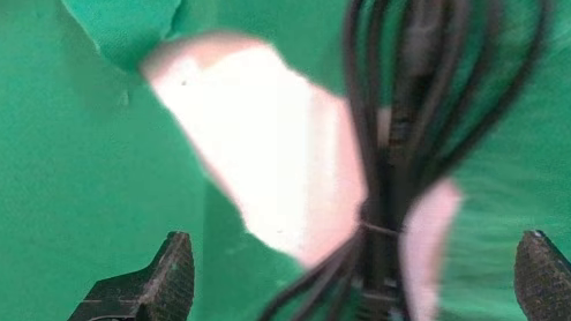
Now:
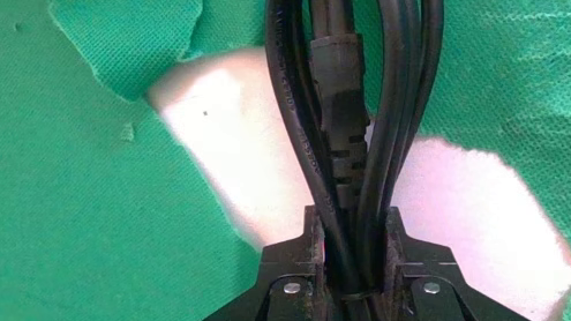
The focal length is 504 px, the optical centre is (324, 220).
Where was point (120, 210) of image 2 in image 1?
[114, 165]
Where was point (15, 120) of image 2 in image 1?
[28, 90]
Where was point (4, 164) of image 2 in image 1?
[17, 128]
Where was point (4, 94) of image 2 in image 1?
[19, 68]
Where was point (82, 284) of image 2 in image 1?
[80, 231]
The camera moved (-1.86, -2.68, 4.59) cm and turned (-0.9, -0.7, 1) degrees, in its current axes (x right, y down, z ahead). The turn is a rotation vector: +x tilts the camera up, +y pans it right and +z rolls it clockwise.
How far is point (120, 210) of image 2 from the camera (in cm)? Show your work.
In image 1: (114, 165)
Lens distortion: small
Without the rotation = (114, 165) rotated by (0.9, 0.7, -1) degrees = (120, 161)
Parallax in y = 161 - 210 = -49 px
Pixels from centre = 161 - 220 = -59 px
Depth = (focal length * move down - pixels from centre * move ahead) / parallax = (504 * (-2.68) - (-59) * 4.59) / (-49) = (-1350.72 - (-270.81)) / (-49) = -1079.91 / (-49) = 22.0 cm
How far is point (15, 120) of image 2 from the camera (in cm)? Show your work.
In image 1: (28, 90)
Lens distortion: small
Without the rotation = (28, 90) rotated by (0.9, 0.7, -1) degrees = (33, 88)
Parallax in y = 88 - 120 = -32 px
Pixels from centre = 88 - 220 = -132 px
Depth = (focal length * move down - pixels from centre * move ahead) / parallax = (504 * (-2.68) - (-132) * 4.59) / (-32) = (-1350.72 - (-605.88)) / (-32) = -744.84 / (-32) = 23.3 cm
